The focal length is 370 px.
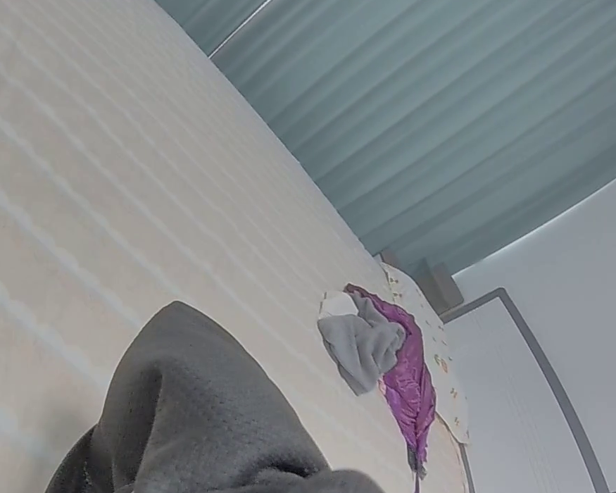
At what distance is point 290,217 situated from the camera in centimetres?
93.6

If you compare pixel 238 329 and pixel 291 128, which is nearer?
pixel 238 329

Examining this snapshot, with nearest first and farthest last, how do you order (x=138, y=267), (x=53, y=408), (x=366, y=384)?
(x=53, y=408), (x=138, y=267), (x=366, y=384)

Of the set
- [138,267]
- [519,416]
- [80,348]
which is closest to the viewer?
[80,348]

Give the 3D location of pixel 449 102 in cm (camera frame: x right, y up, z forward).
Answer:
(67.8, 66.7, 167.7)

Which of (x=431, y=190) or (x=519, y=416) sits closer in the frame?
(x=519, y=416)

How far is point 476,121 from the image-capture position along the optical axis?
67.68 inches

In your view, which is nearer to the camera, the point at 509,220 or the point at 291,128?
the point at 291,128

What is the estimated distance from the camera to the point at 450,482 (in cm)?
99.3

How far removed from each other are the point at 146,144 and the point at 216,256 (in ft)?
0.69

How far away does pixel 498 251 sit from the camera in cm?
203.6

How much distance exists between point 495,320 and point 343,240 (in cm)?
88.2

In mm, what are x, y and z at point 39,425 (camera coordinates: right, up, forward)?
(-177, -122, 184)

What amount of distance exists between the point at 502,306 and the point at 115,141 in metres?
1.77

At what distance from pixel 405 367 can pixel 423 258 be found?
4.410ft

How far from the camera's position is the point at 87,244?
1.025ft

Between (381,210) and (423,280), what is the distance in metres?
0.47

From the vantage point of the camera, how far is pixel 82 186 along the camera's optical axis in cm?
34.7

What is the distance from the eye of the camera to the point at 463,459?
1228mm

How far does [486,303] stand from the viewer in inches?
69.27

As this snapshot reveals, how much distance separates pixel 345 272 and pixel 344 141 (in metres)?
0.88

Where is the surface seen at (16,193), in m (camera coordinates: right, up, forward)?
(-0.261, 0.056, 0.264)

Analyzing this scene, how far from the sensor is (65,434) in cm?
19.8
